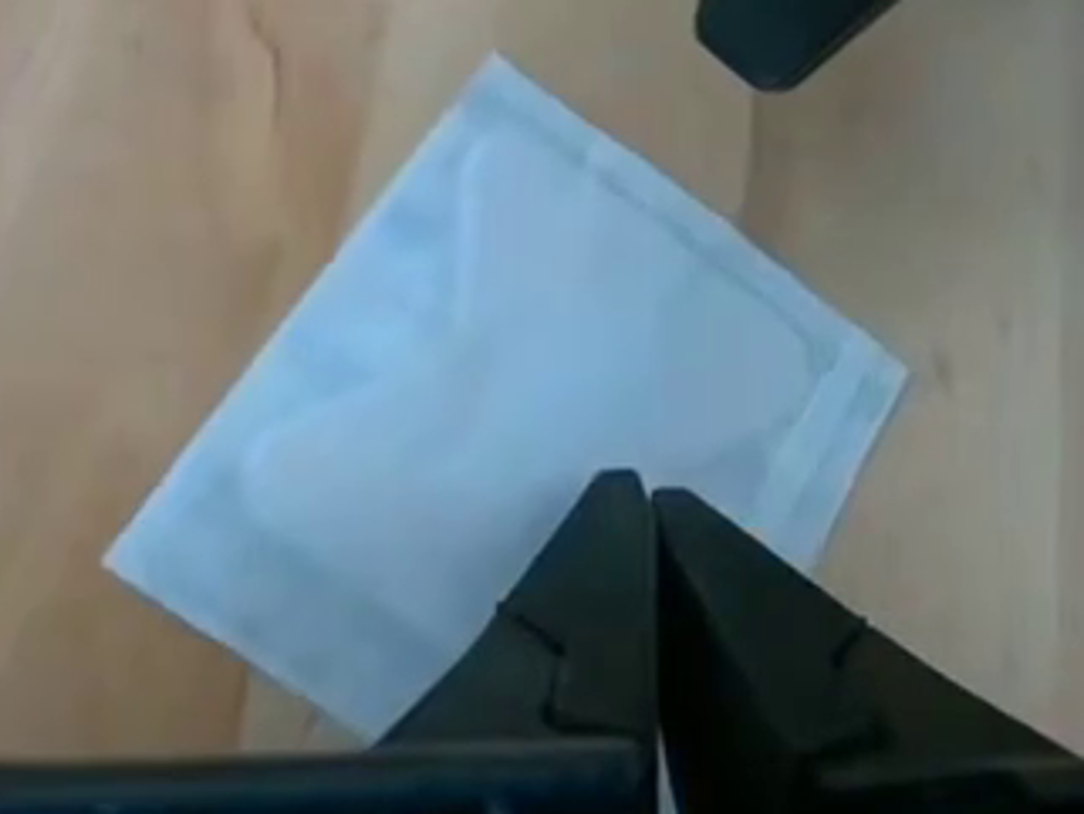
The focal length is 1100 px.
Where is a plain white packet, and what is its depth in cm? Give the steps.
Location: (545, 332)
Edges: (336, 717), (721, 216)
Span in pixels = √((721 − 336)² + (717 − 216)²) = 632 px
Physical span ≈ 6.6 cm
Depth = focal length × physical span / span in pixels = 1100 × 6.6 / 632 = 11.5 cm
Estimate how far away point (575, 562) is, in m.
0.09
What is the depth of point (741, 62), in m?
0.11
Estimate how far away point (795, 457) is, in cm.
12.0
